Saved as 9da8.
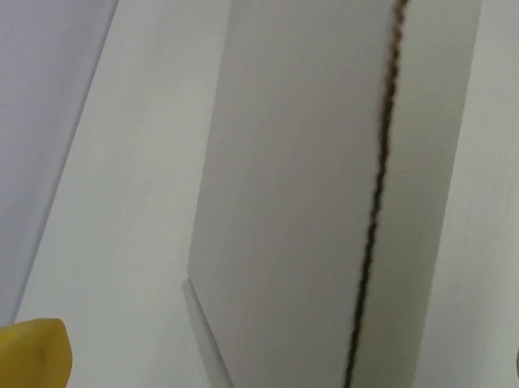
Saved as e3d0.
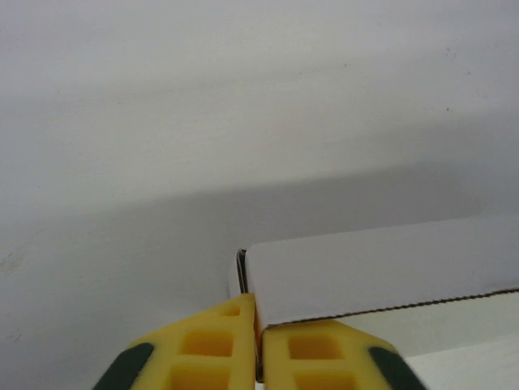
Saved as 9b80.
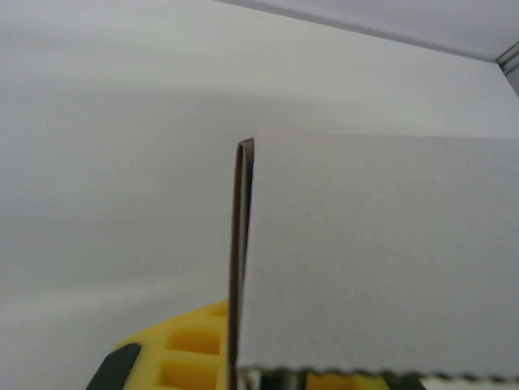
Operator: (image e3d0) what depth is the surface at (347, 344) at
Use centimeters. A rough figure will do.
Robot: Approx. 6 cm.
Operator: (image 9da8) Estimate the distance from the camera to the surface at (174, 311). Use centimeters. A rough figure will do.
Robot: Approx. 38 cm.
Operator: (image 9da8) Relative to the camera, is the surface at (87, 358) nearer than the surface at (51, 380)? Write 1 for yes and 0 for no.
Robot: 0
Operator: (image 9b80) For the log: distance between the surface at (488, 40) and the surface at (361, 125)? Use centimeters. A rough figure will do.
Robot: Approx. 41 cm.
